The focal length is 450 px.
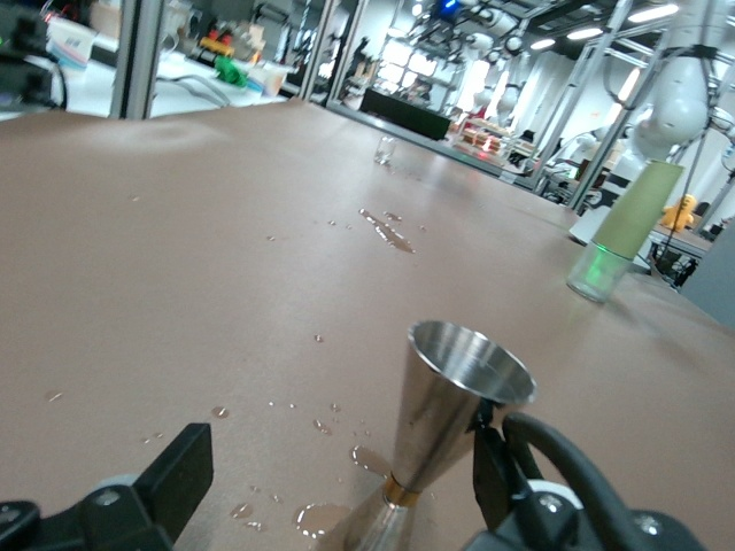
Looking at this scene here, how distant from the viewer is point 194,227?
440mm

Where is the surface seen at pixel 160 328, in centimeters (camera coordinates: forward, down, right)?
(29.2, 3.2, -13.9)

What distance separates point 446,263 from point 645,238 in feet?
1.100

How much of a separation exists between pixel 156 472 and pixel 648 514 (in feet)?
0.393

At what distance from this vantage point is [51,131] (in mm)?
524

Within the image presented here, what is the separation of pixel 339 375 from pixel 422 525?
116 mm

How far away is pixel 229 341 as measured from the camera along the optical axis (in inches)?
12.08

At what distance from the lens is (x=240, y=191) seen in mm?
585

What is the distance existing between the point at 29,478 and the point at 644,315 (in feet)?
2.763

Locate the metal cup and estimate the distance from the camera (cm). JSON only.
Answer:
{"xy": [459, 402], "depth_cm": 15.1}

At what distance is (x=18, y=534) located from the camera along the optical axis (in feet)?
0.306

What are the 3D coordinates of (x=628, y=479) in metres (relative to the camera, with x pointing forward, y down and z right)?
(0.331, 0.149, 0.193)

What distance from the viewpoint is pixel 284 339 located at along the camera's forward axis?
331mm

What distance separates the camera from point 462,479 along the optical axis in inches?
10.63

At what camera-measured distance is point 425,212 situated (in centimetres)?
84.4

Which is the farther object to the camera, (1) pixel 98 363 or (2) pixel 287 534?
(1) pixel 98 363

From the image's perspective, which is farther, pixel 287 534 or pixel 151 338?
pixel 151 338

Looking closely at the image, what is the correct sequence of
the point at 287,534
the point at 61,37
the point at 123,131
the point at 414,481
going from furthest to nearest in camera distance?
1. the point at 61,37
2. the point at 123,131
3. the point at 287,534
4. the point at 414,481
